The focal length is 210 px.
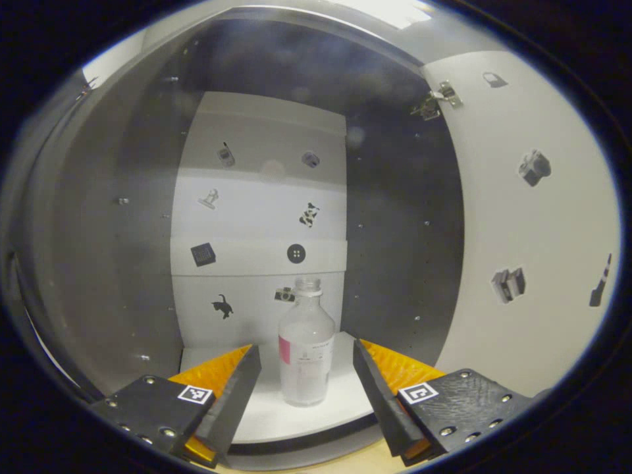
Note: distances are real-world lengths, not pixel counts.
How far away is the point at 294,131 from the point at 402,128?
0.796 ft

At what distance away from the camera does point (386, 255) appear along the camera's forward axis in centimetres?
36.7

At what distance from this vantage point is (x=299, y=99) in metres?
0.41

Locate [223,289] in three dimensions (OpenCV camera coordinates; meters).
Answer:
(-0.173, 0.113, 0.356)

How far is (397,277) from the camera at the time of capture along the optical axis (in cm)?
33.8

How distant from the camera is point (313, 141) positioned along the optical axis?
17.72 inches

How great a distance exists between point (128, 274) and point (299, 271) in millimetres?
331

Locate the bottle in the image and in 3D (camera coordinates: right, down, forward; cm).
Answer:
(307, 349), at (-0.8, 12.9, 18.6)

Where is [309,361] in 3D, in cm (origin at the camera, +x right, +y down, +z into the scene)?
(-0.6, 15.0, 18.7)

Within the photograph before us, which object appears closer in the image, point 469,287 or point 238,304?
point 469,287

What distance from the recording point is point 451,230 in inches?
9.63

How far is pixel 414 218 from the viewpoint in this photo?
1.013ft

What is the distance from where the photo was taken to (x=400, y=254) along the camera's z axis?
336mm

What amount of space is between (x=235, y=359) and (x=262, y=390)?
202 mm

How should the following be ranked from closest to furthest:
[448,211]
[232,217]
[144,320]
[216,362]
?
[216,362]
[144,320]
[448,211]
[232,217]

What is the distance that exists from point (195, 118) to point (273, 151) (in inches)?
7.93

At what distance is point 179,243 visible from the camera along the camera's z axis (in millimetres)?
319

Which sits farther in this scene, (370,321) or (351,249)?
(351,249)
